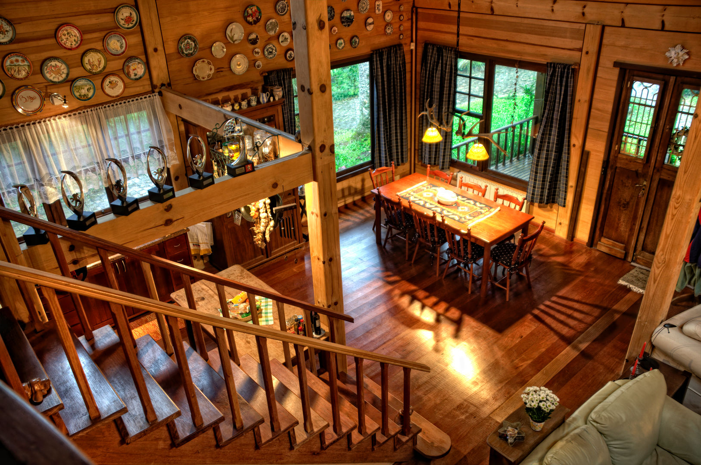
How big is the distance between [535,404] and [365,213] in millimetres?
4718

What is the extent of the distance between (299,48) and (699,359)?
3.88 metres

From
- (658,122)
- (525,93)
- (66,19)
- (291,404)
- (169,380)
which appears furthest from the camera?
(525,93)

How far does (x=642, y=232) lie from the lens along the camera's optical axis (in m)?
6.29

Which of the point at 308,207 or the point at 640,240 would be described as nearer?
the point at 308,207

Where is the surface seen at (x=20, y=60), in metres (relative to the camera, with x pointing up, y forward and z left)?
(1.51, 4.68, 2.90)

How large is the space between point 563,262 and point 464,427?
3009 millimetres

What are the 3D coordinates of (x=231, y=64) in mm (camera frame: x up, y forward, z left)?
(1938, 6133, 1370)

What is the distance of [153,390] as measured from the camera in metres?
2.45

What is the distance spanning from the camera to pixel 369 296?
20.0 ft

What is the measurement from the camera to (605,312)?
5.72 metres

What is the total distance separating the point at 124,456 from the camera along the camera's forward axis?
2209 mm

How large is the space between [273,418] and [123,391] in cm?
74

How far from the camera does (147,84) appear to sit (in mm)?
5492

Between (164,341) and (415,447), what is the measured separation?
2.13 m

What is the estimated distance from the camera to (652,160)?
5.96m

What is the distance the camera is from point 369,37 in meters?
7.51

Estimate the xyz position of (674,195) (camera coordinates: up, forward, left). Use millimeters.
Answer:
(274, 3910, -2376)

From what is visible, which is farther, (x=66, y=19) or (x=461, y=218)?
(x=461, y=218)

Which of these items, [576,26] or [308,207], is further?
[576,26]

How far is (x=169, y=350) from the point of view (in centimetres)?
317

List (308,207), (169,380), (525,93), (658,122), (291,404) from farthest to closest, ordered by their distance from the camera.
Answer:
(525,93)
(658,122)
(308,207)
(291,404)
(169,380)

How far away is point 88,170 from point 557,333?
499 cm
